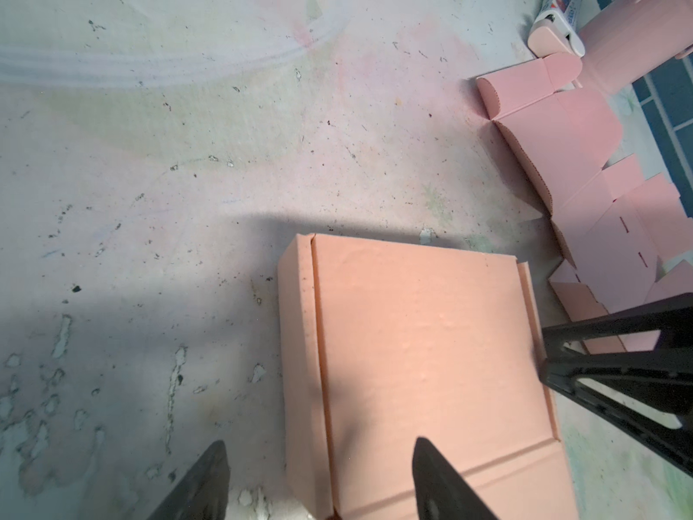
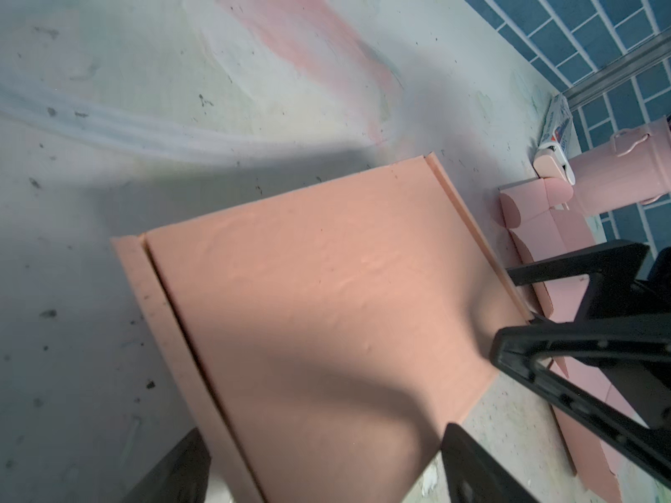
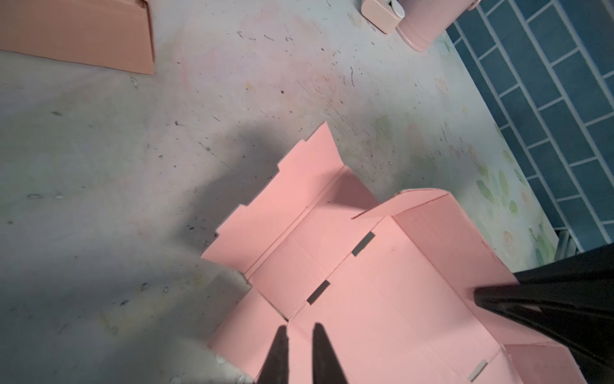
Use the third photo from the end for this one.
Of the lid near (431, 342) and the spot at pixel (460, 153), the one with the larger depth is the spot at pixel (460, 153).
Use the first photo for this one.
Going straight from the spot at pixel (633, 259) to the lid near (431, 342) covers 38 cm.
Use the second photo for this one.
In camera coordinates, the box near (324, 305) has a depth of 10 cm.
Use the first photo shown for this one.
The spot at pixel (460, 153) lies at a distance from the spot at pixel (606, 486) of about 29 cm.
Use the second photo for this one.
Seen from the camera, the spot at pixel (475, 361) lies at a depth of 12 cm.
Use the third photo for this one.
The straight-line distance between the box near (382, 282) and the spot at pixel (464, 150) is 32 cm.
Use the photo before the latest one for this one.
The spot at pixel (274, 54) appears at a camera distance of 19 cm.
